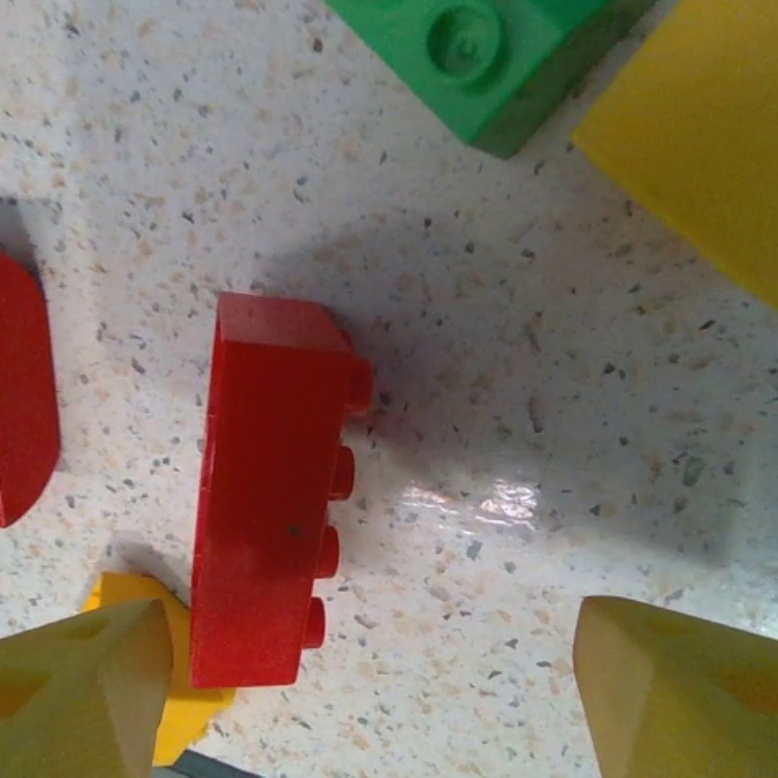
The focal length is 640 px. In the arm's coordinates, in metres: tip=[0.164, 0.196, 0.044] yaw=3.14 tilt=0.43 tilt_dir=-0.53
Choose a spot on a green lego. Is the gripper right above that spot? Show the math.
Green lego: pixel (491, 64)
Where the gripper would land: (435, 531)
Error right in the image ≈ 0.015 m
Error up in the image ≈ 0.075 m
Image right, in the arm's axes = (cos(yaw), sin(yaw)) = (cos(3.14), sin(3.14)) = (-1.000, 0.002)
Image up, in the arm's axes = (-sin(yaw), cos(yaw)) = (-0.002, -1.000)
Move = error right × image right + error up × image up = 0.015 × (-1.000, 0.002) + 0.075 × (-0.002, -1.000) = (-0.015, -0.075) m
New position = tip + move = (0.164, 0.196) + (-0.015, -0.075) = (0.149, 0.121) m
Length of the move = √((-0.015)² + (-0.075)²) = 0.076 m
Lined up (within 0.02 m)? 0.076 ≥ 0.02, so no
